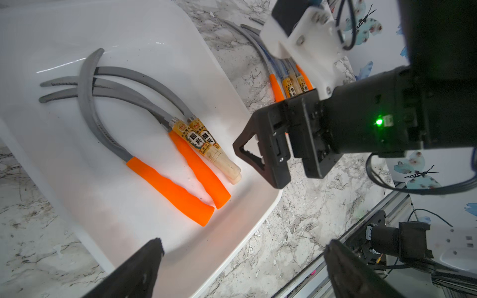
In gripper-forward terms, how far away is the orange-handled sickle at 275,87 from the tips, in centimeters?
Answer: 37.3 centimeters.
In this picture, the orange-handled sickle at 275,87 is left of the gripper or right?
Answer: Right.
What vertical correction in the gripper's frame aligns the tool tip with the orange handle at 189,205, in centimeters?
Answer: 10.0 centimeters down.
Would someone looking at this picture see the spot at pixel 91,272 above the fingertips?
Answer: No.
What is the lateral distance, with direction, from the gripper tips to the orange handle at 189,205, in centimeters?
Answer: 7.8 centimeters left.
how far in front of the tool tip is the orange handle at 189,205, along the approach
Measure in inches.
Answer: 5.3 inches.
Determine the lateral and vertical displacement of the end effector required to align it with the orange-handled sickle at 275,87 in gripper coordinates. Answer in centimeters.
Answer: 9.0 centimeters right, 3.3 centimeters up.
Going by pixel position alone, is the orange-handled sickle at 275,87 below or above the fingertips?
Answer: Above.
